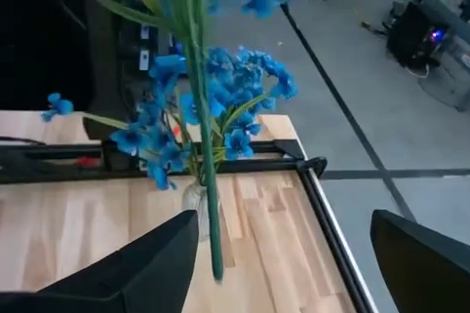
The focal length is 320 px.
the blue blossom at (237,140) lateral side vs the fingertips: left
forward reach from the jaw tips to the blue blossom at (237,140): 0.219 metres
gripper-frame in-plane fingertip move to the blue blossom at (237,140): 0.037 metres left, 0.029 metres down
